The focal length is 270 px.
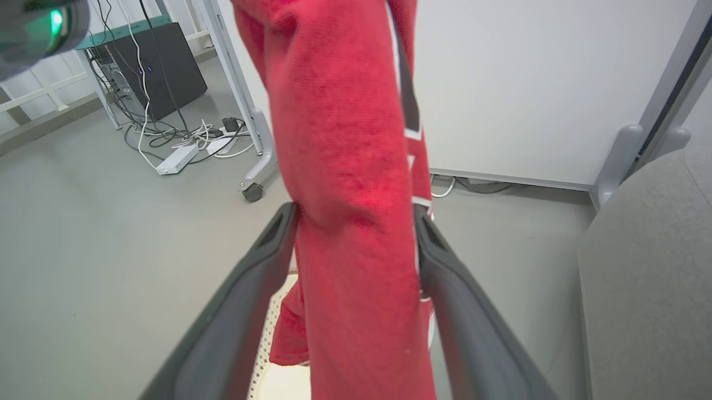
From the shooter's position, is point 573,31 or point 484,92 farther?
point 484,92

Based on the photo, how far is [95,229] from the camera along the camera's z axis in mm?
916

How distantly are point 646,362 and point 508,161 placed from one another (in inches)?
20.14

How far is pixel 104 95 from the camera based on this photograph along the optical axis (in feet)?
5.18

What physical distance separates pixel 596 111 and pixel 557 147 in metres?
0.10

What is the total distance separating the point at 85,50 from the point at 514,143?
2046mm

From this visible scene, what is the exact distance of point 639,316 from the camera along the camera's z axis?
0.26 metres

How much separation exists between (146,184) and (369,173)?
4.394 ft

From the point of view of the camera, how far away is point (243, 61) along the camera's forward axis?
0.77 meters

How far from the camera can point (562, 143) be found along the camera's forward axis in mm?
592

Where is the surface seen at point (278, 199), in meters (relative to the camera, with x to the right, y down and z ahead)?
(-0.243, 0.002, 0.882)

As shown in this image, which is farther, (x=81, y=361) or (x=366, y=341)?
(x=81, y=361)

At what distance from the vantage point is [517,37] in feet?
1.65

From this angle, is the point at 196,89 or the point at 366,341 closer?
the point at 366,341

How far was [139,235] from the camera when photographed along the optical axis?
85.5cm

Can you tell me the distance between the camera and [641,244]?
0.964ft

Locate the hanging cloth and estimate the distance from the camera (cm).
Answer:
(356, 222), 8.4 cm

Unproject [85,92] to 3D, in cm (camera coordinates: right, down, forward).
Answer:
(-230.0, -92.1, 221.0)
